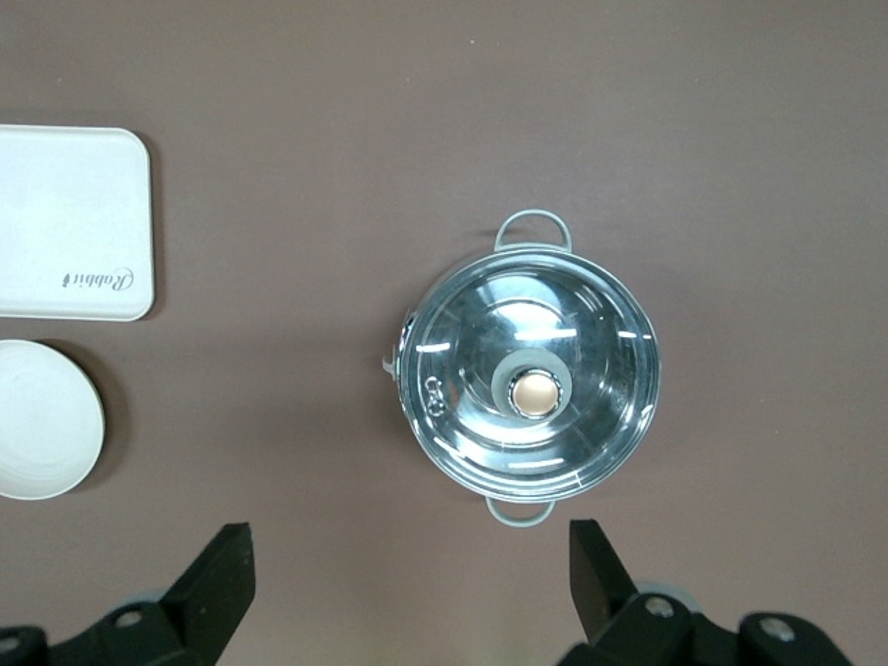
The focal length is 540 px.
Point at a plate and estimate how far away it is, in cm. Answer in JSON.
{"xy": [50, 405], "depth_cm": 65.0}
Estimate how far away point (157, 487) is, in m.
0.669
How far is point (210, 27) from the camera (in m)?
0.595
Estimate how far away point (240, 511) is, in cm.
66.8
